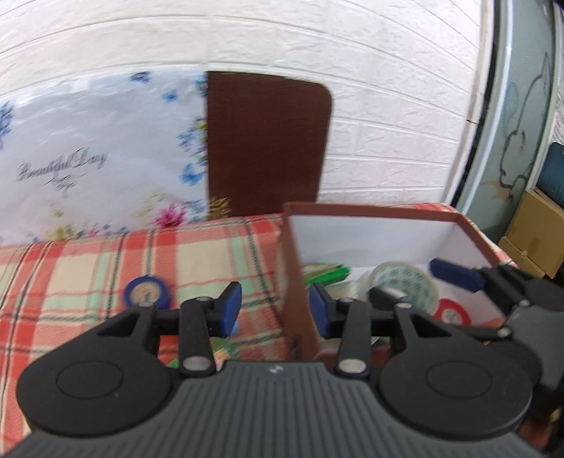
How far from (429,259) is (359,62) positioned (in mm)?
353

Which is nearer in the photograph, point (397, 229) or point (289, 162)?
point (397, 229)

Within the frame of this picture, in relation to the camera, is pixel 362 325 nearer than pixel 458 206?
Yes

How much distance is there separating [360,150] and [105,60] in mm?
470

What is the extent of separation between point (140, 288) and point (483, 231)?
4.150ft

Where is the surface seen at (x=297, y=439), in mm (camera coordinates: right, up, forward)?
(5, -41, 38)

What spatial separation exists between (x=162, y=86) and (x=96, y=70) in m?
0.110

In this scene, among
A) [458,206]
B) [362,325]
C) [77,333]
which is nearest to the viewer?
[362,325]

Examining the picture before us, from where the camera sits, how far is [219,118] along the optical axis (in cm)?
34.5

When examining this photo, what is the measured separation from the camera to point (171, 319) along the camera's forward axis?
0.087 meters

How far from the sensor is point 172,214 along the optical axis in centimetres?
39.8

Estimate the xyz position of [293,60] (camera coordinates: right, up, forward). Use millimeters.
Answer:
(30, 256, 348)

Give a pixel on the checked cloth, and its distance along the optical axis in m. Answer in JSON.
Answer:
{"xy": [70, 267], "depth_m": 0.283}

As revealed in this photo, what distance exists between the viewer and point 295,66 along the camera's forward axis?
0.355 m

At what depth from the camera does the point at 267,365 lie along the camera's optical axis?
61 mm

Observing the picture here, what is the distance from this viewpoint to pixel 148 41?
263 millimetres

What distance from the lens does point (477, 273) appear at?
15.5cm

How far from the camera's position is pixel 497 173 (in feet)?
2.352
